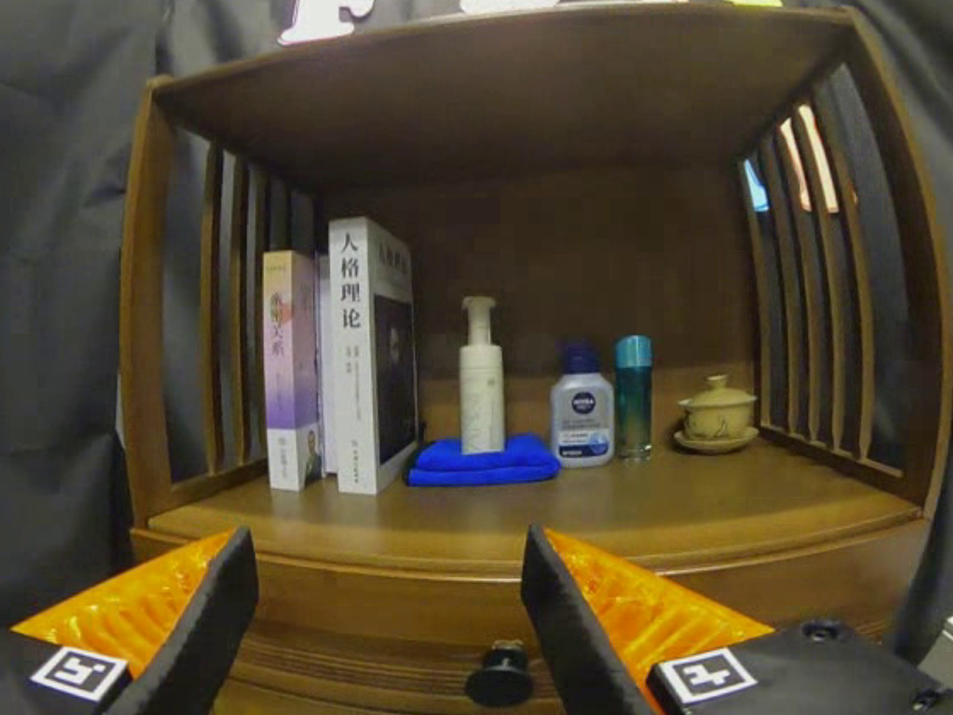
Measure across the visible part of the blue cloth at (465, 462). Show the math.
True size ≈ 12.4 cm
Edges: (413, 466), (554, 456)
Apparent size = √((554 − 413)² + (466 − 456)²) = 141 px
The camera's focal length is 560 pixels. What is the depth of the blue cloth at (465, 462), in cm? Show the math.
Depth = focal length × true size ÷ apparent size = 560 × 12.4 ÷ 141 = 49.2 cm
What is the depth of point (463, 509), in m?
0.40
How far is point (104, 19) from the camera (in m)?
0.98
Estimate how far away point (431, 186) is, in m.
0.68
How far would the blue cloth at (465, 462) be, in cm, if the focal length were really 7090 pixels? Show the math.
Depth = focal length × true size ÷ apparent size = 7090 × 12.4 ÷ 141 = 623.5 cm
